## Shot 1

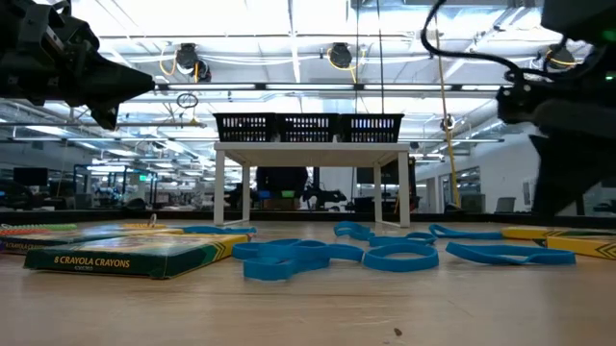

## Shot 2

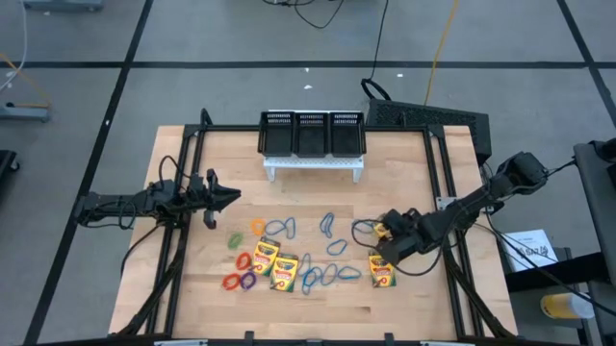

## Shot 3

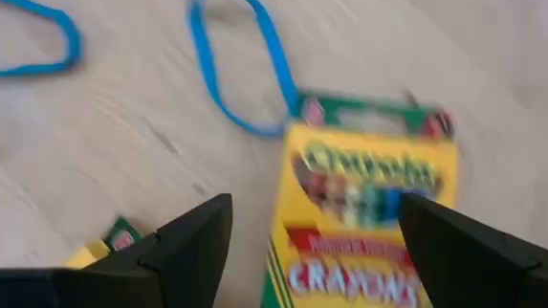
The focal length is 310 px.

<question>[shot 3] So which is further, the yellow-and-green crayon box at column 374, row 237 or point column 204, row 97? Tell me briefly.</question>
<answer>Point column 204, row 97, by depth.</answer>
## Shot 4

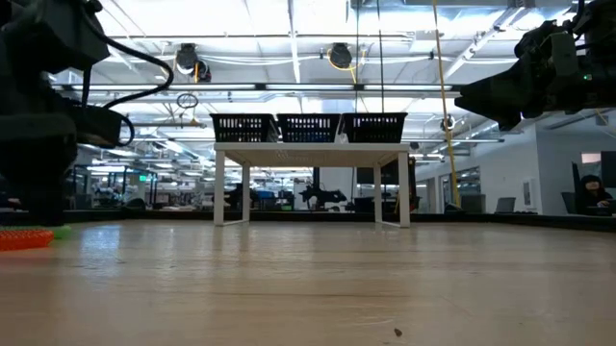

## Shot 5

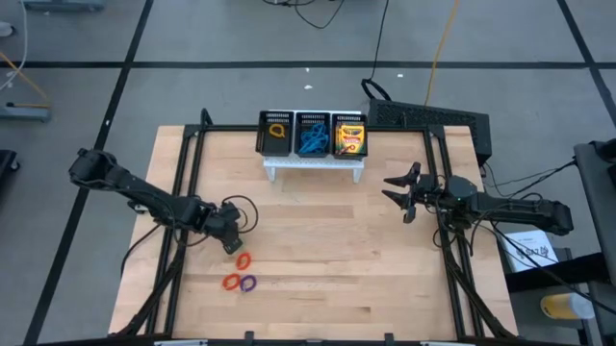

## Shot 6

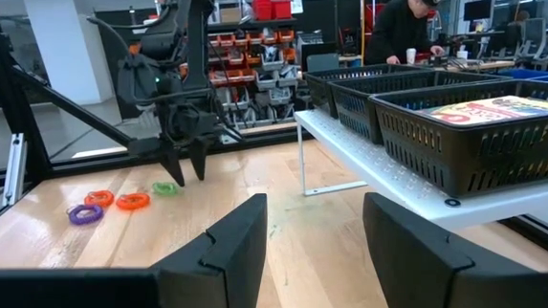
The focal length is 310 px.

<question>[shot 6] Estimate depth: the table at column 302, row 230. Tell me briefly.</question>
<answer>Approximately 42.5 centimetres.</answer>
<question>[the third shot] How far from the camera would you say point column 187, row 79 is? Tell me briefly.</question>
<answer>14.7 centimetres or so.</answer>
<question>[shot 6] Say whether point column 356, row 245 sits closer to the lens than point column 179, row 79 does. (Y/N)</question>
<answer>Y</answer>
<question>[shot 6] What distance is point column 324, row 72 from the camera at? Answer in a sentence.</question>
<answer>Point column 324, row 72 sits about 47.5 centimetres away.</answer>
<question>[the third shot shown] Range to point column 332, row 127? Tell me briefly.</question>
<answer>Estimated at 14.0 centimetres.</answer>
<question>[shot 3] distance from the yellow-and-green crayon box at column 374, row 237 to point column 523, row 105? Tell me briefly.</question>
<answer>About 9.8 centimetres apart.</answer>
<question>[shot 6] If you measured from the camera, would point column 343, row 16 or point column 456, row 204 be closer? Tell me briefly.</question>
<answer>Looks like point column 456, row 204.</answer>
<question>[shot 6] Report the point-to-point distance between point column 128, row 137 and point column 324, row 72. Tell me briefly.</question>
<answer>Estimated: 47.4 centimetres.</answer>
